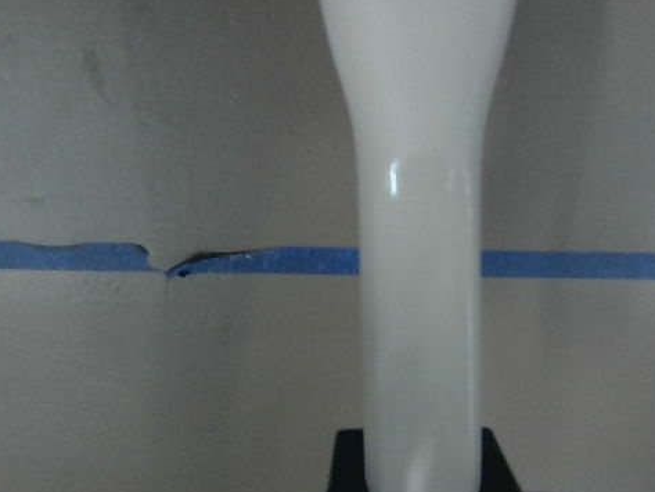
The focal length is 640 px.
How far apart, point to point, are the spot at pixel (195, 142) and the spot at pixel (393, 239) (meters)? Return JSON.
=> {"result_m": 0.092}
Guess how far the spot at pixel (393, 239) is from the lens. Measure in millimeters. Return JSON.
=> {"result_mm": 118}
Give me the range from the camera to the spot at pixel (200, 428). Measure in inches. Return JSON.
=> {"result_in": 9.4}
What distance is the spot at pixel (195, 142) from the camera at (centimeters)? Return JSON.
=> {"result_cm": 18.9}
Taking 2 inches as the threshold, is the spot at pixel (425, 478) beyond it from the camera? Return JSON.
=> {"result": true}
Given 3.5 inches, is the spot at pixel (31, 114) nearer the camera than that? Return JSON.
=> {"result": false}
